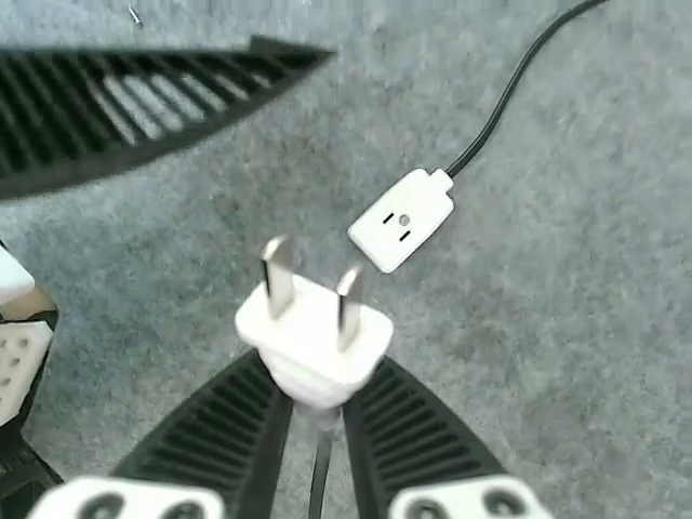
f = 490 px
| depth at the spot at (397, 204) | 9.4 in |
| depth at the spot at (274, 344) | 4.1 in |
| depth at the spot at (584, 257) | 10.6 in |
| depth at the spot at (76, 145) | 2.6 in |
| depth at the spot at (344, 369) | 4.1 in |
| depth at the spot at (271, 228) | 9.9 in |
